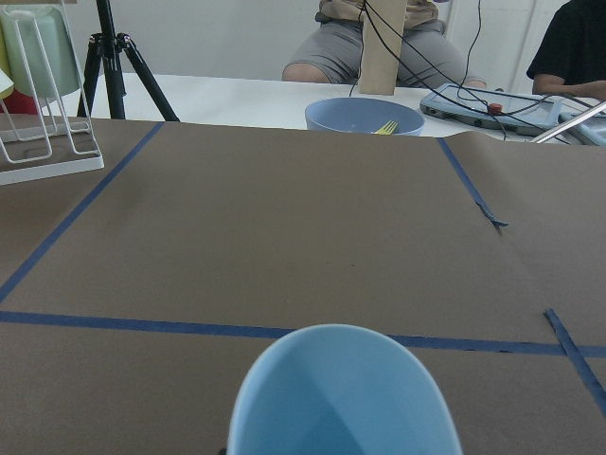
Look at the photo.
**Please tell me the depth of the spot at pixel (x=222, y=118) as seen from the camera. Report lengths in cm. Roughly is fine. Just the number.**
97

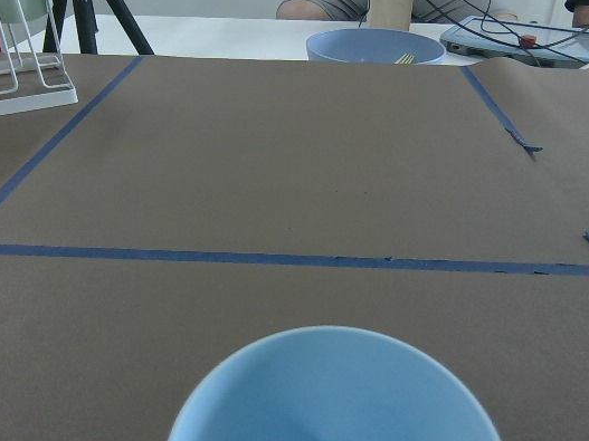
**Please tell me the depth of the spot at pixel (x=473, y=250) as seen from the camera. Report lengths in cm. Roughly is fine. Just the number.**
32

